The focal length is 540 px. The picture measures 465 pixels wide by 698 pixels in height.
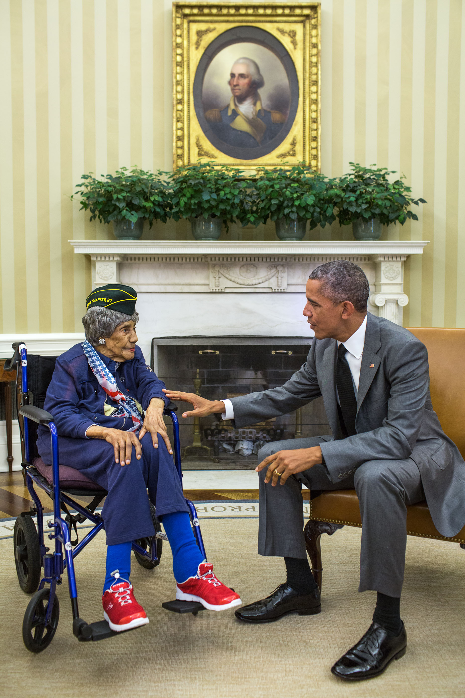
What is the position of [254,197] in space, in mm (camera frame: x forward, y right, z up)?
(3504, 142, 981)

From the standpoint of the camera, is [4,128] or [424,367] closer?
[424,367]

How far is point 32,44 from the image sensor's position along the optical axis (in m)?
3.68

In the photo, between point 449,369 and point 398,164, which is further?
point 398,164

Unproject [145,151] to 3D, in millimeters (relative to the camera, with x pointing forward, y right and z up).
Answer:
(3750, -606, 1366)

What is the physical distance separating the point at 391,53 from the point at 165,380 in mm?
2764

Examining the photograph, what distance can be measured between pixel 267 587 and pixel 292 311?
2.14 metres

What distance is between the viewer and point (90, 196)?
11.4 ft

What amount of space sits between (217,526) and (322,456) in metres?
1.19

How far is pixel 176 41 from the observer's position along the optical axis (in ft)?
11.9

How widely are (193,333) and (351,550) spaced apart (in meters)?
1.90

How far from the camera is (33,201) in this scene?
3.75m

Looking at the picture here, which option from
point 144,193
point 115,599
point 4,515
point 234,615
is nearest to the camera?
point 115,599

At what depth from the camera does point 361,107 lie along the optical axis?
3.79 m

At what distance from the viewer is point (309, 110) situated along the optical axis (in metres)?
3.70

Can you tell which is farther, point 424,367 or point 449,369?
point 449,369

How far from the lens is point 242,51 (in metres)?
3.68

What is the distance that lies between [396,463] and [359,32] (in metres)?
3.38

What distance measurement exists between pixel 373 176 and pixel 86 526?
2.79 metres

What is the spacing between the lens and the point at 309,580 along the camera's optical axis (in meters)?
1.75

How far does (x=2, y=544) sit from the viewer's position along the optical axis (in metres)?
2.35

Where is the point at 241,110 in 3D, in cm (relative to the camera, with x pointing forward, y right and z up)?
(371, 6, 164)

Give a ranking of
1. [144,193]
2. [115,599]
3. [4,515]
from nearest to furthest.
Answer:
[115,599]
[4,515]
[144,193]
